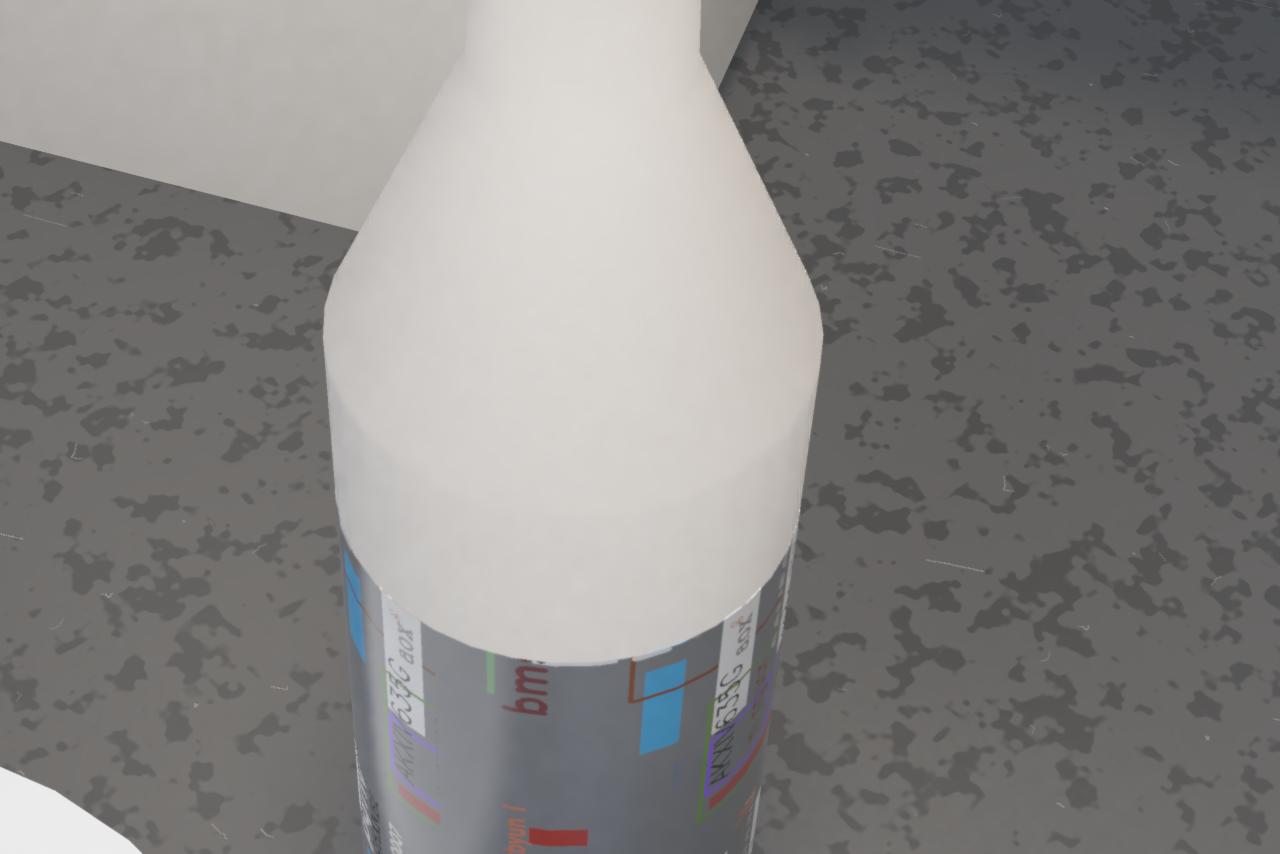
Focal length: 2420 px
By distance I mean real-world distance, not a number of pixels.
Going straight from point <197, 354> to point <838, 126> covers 194 mm.
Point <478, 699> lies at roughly 380 mm from the camera.
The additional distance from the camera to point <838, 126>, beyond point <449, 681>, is 304 mm.
